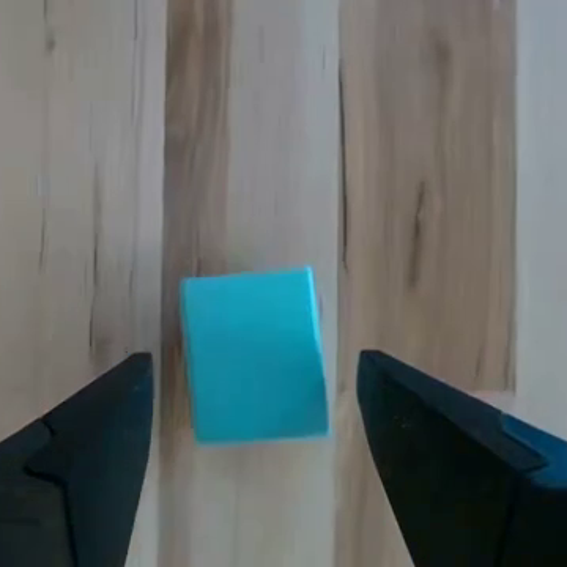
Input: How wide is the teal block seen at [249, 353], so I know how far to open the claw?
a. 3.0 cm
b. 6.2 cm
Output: a. 3.0 cm
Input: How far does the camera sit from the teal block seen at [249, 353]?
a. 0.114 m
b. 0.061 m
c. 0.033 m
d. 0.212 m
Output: a. 0.114 m
